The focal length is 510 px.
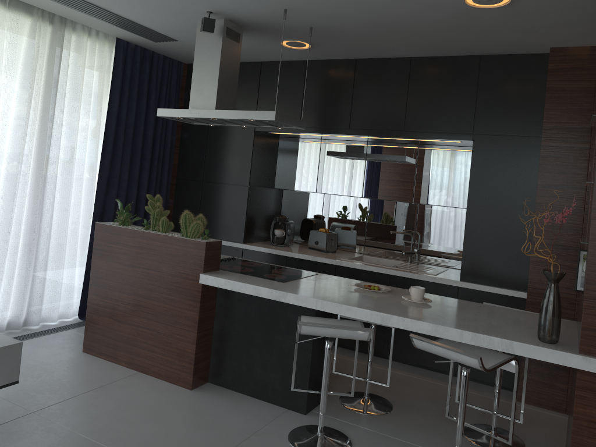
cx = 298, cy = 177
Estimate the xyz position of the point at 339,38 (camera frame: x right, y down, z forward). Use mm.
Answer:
(320, -1082, 4004)

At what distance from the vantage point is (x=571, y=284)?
3.56m

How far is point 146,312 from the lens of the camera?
3.53 metres

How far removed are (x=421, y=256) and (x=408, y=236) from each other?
0.22 m

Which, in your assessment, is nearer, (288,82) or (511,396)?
(511,396)

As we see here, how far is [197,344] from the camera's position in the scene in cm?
334

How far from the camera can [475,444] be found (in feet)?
9.71

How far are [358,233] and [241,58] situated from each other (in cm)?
208

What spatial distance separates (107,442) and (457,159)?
11.3ft

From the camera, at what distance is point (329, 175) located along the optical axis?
514 cm

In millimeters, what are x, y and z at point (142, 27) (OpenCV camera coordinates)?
(-1268, -1231, 4203)

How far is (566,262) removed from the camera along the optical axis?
3581 millimetres

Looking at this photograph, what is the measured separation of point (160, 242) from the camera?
11.5ft

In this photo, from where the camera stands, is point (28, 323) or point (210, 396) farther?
point (28, 323)

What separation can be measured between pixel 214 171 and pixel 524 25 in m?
3.13

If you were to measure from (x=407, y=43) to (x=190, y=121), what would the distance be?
5.93 ft

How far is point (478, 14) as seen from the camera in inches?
125

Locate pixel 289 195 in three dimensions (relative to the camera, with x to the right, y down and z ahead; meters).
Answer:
(-0.09, 0.20, 5.57)

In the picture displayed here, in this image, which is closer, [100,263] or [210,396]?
[210,396]

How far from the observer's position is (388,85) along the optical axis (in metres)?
4.40

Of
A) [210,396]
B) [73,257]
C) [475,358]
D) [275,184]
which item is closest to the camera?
[475,358]

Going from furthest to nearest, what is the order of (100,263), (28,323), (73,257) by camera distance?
(73,257), (28,323), (100,263)

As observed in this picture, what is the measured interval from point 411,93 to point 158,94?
251 centimetres
